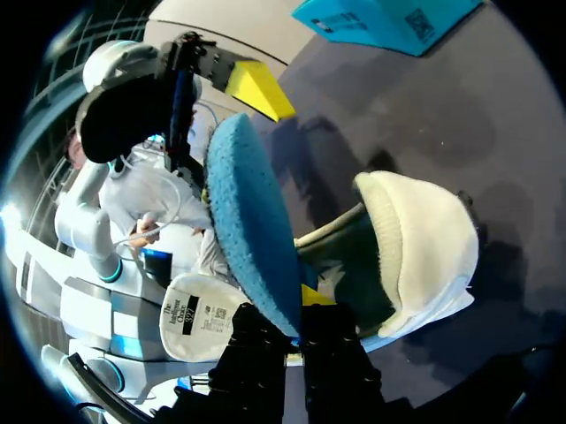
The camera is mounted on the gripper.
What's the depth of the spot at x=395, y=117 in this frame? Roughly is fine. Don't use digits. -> Seventeen centimetres
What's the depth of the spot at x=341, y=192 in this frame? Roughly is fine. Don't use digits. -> Twenty-two centimetres
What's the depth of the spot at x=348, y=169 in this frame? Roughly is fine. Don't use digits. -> Twenty-two centimetres
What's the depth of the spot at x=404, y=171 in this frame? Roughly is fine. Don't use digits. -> Fifteen centimetres
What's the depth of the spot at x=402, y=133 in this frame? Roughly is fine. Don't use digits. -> Sixteen centimetres
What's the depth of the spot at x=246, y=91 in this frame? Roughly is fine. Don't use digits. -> Eight centimetres
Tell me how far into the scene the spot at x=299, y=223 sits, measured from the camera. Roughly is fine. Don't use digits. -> Twenty-seven centimetres
